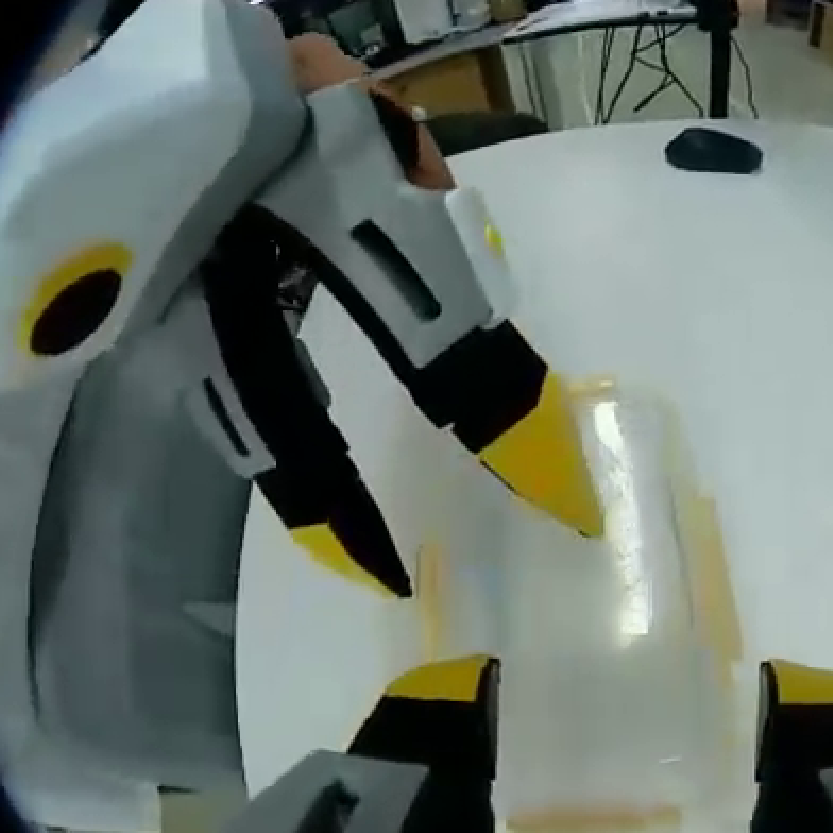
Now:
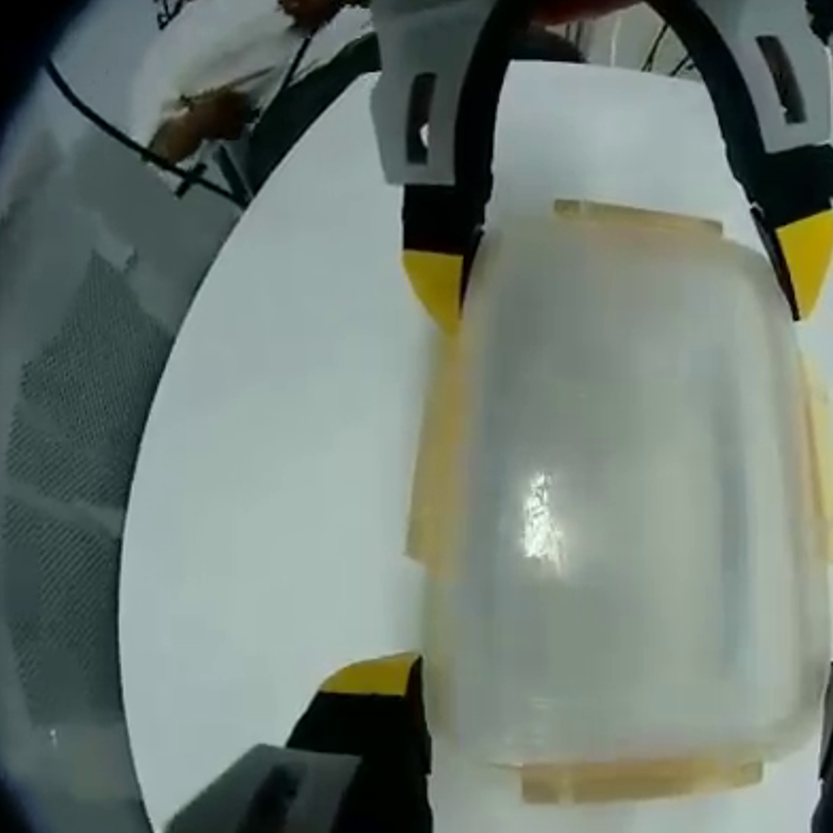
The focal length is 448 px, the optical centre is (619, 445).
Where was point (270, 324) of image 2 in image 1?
[357, 346]
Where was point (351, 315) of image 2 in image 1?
hidden
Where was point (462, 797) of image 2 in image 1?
[506, 611]
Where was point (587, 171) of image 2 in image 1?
[551, 209]
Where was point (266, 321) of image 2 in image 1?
[354, 346]
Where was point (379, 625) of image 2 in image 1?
[448, 493]
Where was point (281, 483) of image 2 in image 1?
[378, 428]
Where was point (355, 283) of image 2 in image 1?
hidden
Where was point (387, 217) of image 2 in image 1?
hidden
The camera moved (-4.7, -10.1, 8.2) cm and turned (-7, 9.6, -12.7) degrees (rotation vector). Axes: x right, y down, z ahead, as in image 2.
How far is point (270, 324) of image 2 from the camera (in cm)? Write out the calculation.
In image 1: (357, 346)
Lens distortion: too large to triangulate
Depth ≈ 18.3 cm
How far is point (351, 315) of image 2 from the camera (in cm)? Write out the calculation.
In image 1: hidden, so can't triangulate
Depth ≈ 19.3 cm
